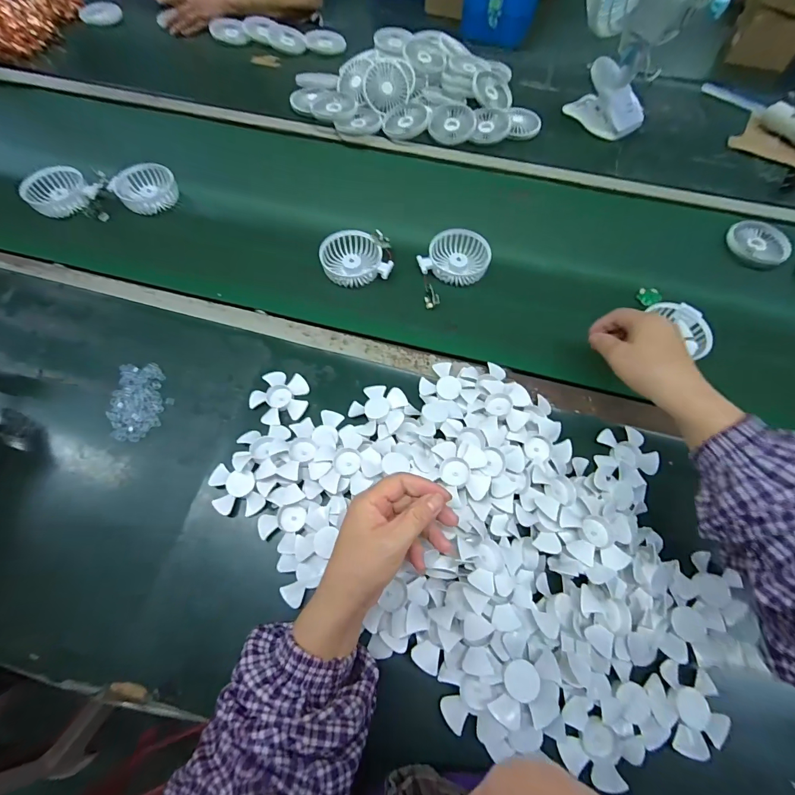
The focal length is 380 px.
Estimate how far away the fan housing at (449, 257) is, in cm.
56.8
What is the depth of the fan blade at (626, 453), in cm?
44.6
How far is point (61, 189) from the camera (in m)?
0.60
